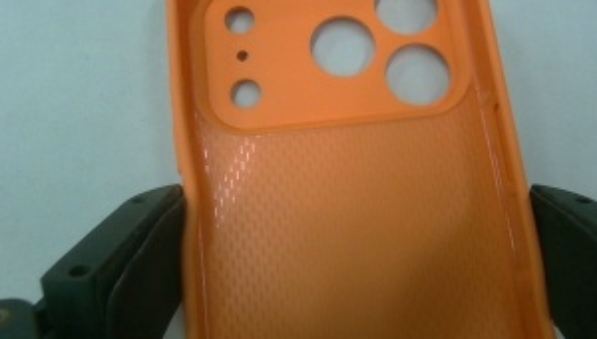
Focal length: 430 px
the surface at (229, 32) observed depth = 98 mm.
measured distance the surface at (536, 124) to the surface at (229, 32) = 78 mm.
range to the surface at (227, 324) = 83 mm.
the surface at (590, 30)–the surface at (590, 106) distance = 22 mm.
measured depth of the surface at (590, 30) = 113 mm.
